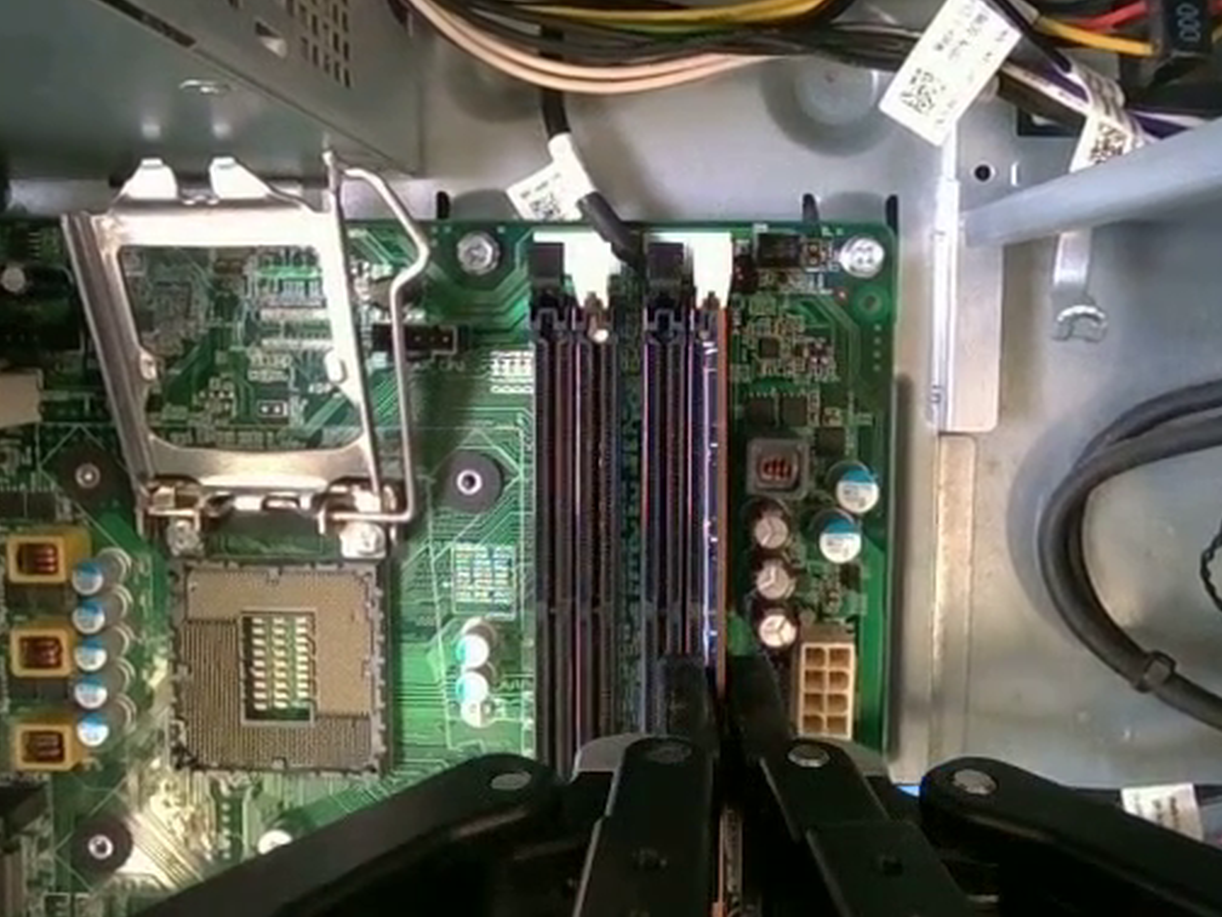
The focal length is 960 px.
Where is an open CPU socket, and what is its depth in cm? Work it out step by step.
Pixel: (275, 656)
Opposite edges: (178, 667), (381, 667)
Size in the image = 381 - 178 = 203 px
True size: about 4.0 cm
Depth = focal length * true size / size in the image = 960 * 4.0 / 203 = 18.9 cm
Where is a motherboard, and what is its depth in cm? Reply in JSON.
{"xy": [483, 527], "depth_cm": 18.5}
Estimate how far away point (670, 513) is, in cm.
17.2
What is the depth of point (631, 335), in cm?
17.3
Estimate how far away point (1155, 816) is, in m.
0.176
